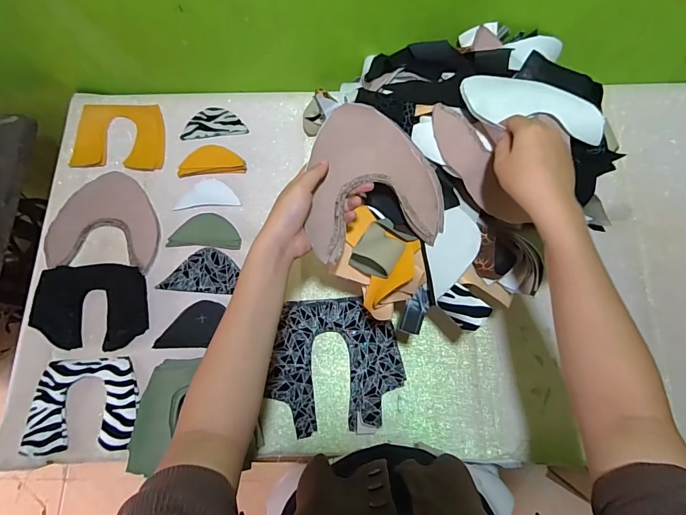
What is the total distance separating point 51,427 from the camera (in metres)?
0.574

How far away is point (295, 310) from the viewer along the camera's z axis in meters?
0.595

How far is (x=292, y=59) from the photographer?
646mm

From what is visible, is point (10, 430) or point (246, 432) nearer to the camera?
point (246, 432)

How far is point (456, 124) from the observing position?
1.524 ft

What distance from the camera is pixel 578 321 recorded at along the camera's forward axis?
1.144 feet

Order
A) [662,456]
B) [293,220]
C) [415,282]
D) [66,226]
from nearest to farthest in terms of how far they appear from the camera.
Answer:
[662,456], [293,220], [415,282], [66,226]

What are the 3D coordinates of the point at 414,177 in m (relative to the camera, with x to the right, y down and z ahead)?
(0.084, -0.093, 0.464)

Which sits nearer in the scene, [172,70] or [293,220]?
[293,220]

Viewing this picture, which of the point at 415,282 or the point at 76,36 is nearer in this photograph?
the point at 415,282

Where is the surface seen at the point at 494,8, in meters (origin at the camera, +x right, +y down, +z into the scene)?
(0.208, -0.343, 0.547)

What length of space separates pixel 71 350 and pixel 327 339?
0.386m

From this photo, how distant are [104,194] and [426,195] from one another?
530 millimetres

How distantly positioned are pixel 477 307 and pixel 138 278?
0.504 m

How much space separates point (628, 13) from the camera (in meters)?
0.567

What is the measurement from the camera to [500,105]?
1.490 feet

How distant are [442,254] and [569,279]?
150mm

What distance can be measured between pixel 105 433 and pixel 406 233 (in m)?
0.508

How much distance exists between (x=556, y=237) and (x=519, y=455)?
0.345m

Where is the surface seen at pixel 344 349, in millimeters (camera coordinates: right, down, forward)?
(2, 137, 591)

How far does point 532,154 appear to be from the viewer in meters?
0.366

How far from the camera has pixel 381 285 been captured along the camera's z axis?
47.8 centimetres

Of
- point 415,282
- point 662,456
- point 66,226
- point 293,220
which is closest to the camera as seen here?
point 662,456
